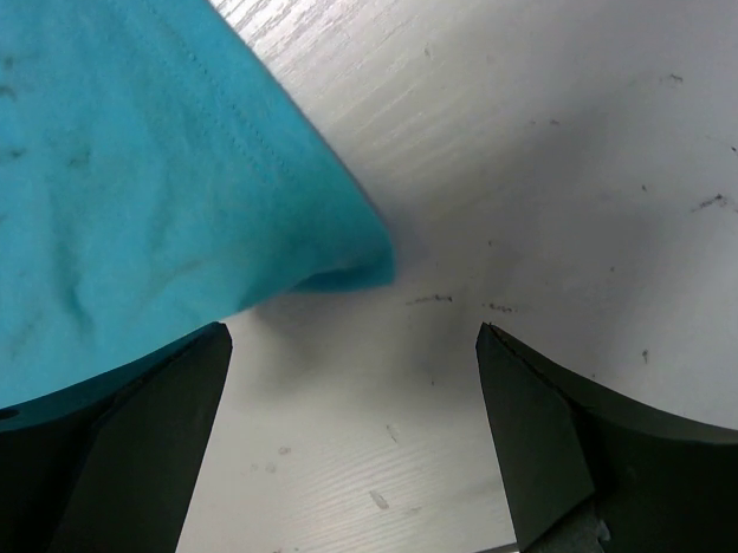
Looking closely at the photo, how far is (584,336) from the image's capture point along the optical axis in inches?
5.99

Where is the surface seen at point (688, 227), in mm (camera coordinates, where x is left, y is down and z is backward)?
(-91, -14, -130)

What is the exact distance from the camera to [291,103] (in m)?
0.125

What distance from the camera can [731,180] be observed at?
4.80 inches

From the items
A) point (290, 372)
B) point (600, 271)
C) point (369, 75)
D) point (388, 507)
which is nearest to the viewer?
point (369, 75)

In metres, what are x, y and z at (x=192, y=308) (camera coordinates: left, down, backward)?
(0.061, 0.011, -0.161)

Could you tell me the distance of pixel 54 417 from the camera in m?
0.074

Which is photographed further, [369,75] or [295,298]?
[295,298]

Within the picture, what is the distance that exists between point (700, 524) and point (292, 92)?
12.1cm

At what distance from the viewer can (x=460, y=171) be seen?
0.424 feet

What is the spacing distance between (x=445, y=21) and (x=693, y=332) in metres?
0.123

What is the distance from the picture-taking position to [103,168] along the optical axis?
138 millimetres

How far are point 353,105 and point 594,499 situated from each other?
0.341ft

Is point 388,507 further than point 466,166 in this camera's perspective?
Yes

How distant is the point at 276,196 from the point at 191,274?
0.043 metres

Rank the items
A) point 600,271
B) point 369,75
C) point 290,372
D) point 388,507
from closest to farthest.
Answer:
point 369,75
point 600,271
point 290,372
point 388,507

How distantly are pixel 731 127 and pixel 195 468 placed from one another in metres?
0.165

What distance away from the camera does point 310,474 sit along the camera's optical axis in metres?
0.206

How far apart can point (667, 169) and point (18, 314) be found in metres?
0.223

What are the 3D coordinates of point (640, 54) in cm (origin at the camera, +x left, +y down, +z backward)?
(-6.5, -5.3, -11.0)

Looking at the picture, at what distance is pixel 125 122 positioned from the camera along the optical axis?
130 mm

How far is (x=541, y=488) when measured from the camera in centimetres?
9.6

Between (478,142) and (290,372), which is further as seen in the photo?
(290,372)
